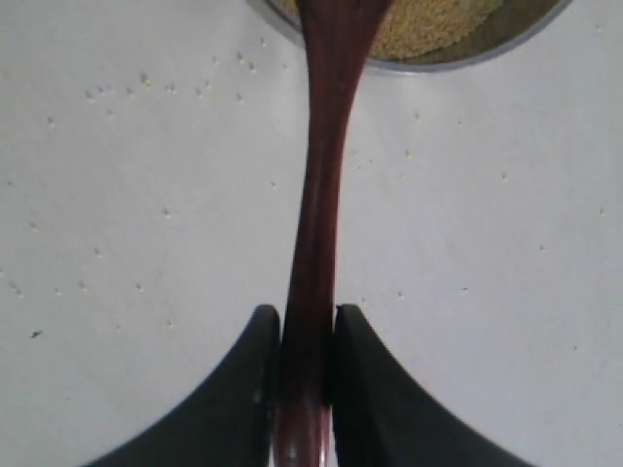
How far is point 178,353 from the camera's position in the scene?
212 mm

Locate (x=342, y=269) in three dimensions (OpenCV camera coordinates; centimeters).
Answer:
(1.6, 2.7, 22.4)

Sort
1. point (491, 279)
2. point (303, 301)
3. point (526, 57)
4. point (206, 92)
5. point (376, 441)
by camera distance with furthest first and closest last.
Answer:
1. point (491, 279)
2. point (526, 57)
3. point (206, 92)
4. point (303, 301)
5. point (376, 441)

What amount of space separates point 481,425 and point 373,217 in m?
0.136

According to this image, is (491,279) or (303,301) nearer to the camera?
(303,301)

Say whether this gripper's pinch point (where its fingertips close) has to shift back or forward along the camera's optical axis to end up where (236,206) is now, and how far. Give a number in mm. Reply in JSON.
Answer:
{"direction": "forward", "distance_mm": 85}

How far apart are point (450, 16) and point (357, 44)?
3.16 inches

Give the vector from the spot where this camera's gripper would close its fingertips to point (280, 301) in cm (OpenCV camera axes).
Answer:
(-1.2, 0.8, 9.9)

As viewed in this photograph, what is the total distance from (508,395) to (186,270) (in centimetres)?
18.7

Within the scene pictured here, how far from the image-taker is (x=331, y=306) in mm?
106

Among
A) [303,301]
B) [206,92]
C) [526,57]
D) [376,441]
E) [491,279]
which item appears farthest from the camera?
[491,279]

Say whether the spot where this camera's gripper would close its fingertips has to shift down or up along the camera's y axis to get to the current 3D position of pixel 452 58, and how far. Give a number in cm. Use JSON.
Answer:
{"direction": "up", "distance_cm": 8.0}

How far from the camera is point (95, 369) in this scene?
204 millimetres

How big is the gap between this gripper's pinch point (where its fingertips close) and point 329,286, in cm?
2.3

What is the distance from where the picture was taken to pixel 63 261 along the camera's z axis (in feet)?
0.630

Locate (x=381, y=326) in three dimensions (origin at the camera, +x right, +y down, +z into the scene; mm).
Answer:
(35, 55, 235)

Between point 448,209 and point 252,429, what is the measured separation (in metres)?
0.183

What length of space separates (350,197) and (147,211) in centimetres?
8.8

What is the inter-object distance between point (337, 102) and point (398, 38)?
0.073m

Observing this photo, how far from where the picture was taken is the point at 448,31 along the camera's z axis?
0.553 ft

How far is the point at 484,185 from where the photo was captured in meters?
0.234

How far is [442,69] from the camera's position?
14.5 cm

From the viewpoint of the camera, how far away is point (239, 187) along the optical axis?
0.668 feet

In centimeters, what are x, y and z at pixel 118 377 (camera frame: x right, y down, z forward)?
(-8.2, 7.1, 20.7)

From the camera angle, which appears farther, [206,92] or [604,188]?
[604,188]

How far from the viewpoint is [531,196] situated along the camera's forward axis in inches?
9.52

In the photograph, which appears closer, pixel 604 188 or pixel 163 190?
pixel 163 190
